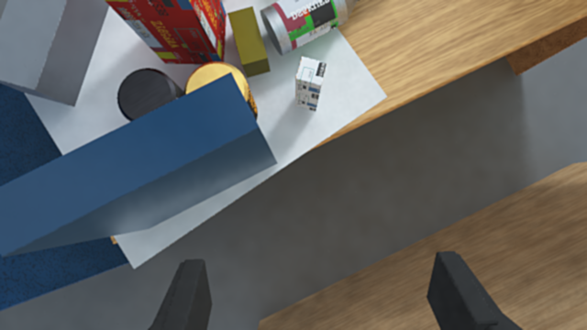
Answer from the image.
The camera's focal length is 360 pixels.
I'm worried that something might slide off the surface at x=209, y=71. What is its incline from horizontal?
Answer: 0 deg
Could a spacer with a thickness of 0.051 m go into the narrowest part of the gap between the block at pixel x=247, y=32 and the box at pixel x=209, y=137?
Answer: yes
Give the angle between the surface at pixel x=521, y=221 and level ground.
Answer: 90 deg
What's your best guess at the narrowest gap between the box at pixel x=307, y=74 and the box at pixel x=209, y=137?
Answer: 0.062 m
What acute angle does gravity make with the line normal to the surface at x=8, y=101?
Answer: 90 deg
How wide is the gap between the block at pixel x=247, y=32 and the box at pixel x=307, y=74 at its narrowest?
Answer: 0.051 m
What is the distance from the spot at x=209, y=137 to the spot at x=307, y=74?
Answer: 0.181 m
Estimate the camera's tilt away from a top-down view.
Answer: 6 deg
